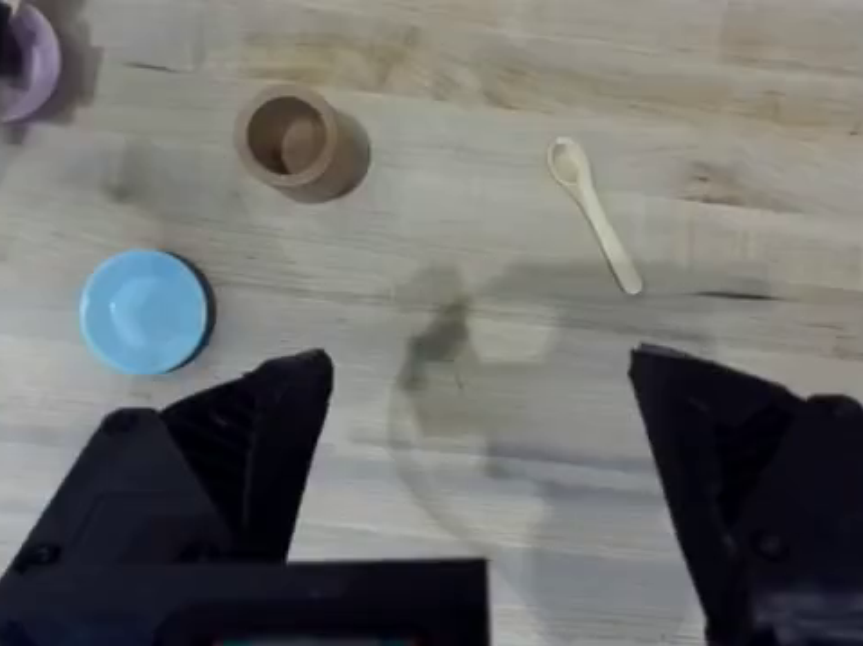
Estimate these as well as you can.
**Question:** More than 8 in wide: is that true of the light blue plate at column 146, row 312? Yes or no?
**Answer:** no

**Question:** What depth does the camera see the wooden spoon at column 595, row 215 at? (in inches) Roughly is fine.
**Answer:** 17 in

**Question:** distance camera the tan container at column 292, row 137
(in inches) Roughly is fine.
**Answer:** 16 in

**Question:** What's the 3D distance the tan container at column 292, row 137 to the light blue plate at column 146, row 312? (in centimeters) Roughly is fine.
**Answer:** 14 cm

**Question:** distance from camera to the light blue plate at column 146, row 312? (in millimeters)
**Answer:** 418 mm

